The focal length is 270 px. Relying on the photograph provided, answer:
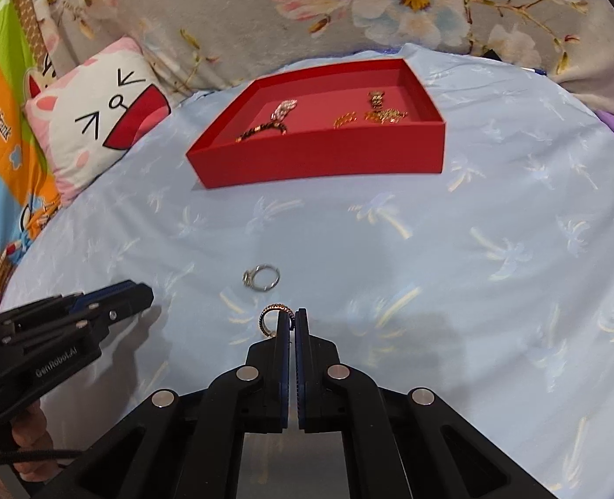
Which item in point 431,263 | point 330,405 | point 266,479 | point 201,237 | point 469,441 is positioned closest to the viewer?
point 469,441

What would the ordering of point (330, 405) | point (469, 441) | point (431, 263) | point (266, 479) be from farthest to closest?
1. point (431, 263)
2. point (266, 479)
3. point (330, 405)
4. point (469, 441)

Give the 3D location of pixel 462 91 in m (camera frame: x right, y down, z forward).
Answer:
(0.226, -0.225, 0.291)

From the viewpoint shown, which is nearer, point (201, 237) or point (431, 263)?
point (431, 263)

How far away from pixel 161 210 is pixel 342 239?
0.689 ft

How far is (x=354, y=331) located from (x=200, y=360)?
95mm

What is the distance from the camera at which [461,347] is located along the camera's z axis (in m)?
0.120

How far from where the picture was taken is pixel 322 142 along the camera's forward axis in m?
0.208

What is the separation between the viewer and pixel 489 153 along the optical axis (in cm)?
21.3

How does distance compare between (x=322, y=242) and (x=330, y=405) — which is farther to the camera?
(x=322, y=242)

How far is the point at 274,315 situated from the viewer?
0.523 feet

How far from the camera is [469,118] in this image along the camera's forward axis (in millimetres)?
255

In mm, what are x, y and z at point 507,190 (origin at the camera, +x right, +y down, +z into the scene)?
(170, -50, 178)

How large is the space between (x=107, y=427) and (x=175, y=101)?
67.2 centimetres

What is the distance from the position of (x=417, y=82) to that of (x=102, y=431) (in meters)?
0.436

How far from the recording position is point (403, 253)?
168 millimetres

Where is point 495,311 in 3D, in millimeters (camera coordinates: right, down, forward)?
(109, 35, 126)

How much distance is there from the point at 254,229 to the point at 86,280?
21.3 cm

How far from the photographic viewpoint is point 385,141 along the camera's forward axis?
19.7 cm

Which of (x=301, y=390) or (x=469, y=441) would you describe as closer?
(x=469, y=441)

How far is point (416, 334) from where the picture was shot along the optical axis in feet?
0.433

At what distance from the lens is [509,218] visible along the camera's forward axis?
162mm

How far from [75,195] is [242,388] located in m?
0.635
